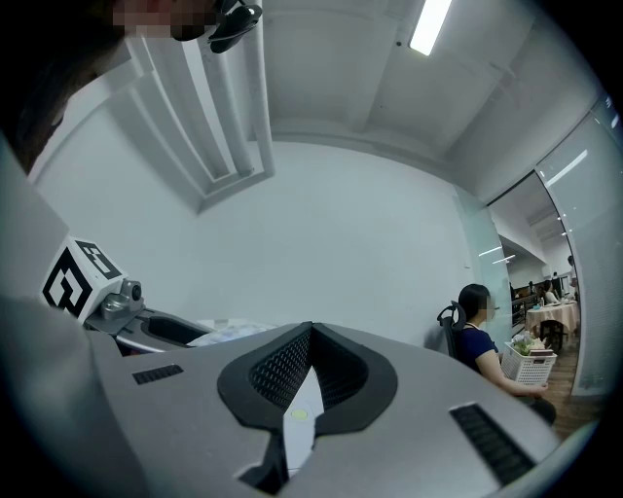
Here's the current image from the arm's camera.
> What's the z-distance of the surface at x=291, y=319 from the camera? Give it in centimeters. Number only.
76.1
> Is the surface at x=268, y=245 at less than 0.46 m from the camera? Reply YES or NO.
NO
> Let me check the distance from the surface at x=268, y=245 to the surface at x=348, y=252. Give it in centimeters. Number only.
51.2
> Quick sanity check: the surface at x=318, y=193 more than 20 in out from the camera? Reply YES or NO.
YES
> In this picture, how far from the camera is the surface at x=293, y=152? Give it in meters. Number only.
1.195
